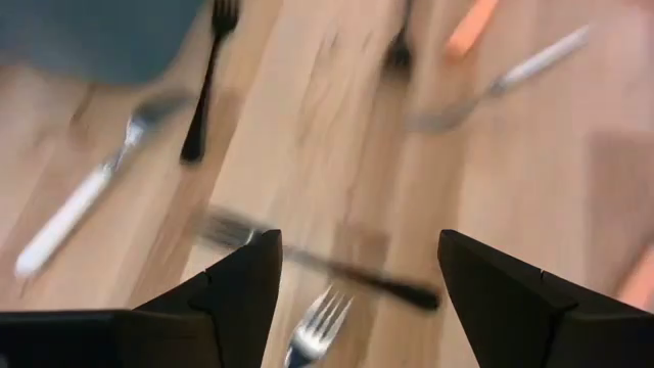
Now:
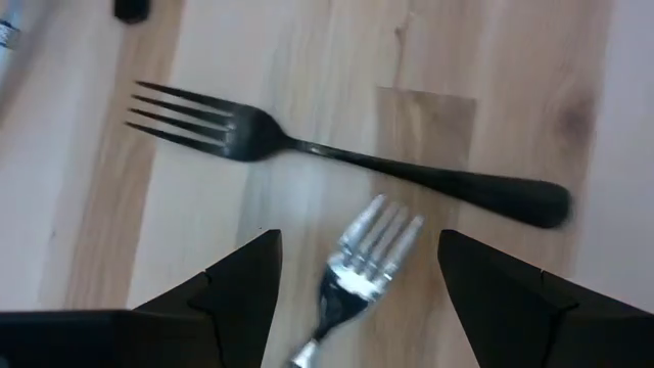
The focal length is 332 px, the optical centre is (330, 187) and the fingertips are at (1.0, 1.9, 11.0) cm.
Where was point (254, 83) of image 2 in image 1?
[263, 207]
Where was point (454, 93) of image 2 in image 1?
[378, 230]
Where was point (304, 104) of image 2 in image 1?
[292, 224]
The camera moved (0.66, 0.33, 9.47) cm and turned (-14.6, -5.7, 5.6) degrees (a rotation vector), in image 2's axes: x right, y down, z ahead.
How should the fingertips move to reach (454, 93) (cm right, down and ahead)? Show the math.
Match in image 1: (378, 230)
Lens distortion: small
Corrected for the turn = (378, 230) rotated by (14.6, 5.7, -5.6) degrees = (412, 138)
Disparity in y = 138 − 93 = 45 px
Pixels from centre = 138 − 187 = -49 px
Depth = (focal length × move down − pixels from centre × move ahead) ÷ disparity = (332 × 0.33 − (-49) × 9.47) ÷ 45 = (109.56 − (-464.03)) ÷ 45 = 573.59 ÷ 45 = 12.7 cm
Right of the camera = (x − centre x) × depth ÷ focal length = (454 − 330) × 12.7 ÷ 332 = 4.7 cm
Down from the camera = (y − centre y) × depth ÷ focal length = (93 − 187) × 12.7 ÷ 332 = -3.6 cm
Offset = (right, down, depth) − fingertips = (4.7, -3.6, 12.7) − (1.0, 1.9, 11.0) = (3.7, -5.5, 1.7) cm
Would closing now pinch that exact spot? no
